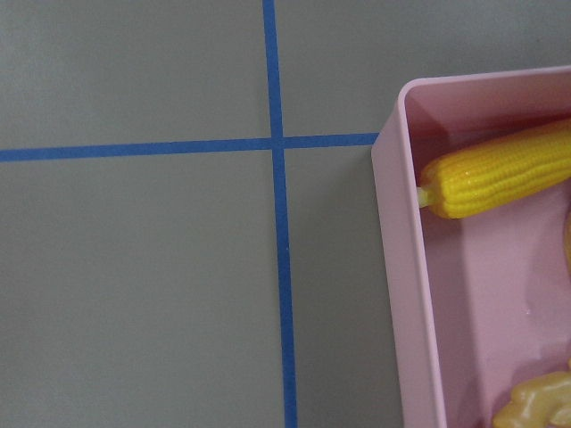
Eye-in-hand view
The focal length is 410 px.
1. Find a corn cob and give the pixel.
column 500, row 184
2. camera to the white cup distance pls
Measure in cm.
I don't see any white cup in this image.
